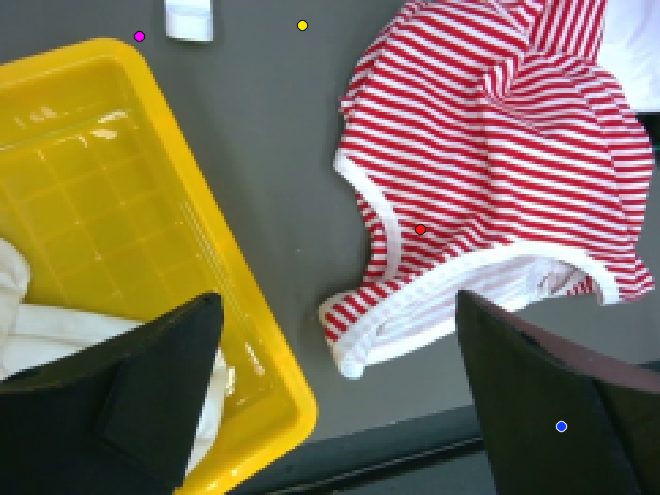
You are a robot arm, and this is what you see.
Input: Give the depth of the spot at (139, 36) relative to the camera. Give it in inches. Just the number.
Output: 10.6
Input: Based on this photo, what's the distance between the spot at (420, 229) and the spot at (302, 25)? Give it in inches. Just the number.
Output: 7.1
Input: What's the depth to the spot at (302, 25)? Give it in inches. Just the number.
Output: 12.0
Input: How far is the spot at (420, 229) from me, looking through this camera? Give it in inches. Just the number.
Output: 12.0
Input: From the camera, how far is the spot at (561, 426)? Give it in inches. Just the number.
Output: 3.1
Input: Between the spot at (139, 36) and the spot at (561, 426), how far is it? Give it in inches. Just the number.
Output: 12.4
